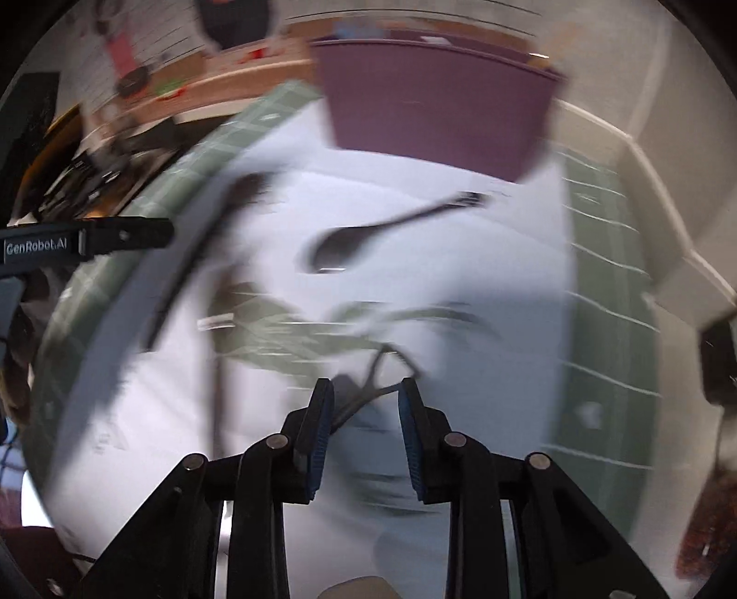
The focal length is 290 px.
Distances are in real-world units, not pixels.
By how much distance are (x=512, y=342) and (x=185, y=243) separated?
0.232 m

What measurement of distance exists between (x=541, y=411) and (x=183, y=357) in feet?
0.650

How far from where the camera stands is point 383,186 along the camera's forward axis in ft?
0.653

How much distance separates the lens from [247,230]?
7.25 inches

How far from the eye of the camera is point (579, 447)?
0.333 ft

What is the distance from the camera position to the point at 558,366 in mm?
126

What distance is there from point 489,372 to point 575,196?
19.5cm

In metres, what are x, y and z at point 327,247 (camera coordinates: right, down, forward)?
(-0.025, -0.032, 0.171)

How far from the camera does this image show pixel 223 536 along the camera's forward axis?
0.288ft

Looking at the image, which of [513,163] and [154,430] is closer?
[154,430]

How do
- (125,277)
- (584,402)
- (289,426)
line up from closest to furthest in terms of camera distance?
(289,426)
(584,402)
(125,277)

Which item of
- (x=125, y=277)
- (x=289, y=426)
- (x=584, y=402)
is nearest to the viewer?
(x=289, y=426)

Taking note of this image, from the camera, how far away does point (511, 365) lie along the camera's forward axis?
5.10 inches

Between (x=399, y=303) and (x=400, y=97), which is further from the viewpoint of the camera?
(x=400, y=97)

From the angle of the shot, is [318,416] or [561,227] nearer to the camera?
[318,416]

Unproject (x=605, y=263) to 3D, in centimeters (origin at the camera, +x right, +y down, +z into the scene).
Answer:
(17.7, -3.0, 15.6)

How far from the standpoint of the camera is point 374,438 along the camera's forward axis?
117mm

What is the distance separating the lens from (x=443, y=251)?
16.6 centimetres

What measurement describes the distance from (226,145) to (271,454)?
0.303 metres

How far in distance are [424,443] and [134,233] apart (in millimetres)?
167

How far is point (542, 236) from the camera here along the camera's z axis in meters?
0.172

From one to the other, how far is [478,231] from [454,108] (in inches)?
3.73

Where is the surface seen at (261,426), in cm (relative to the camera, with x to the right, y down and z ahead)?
(-5.2, 6.1, 12.0)
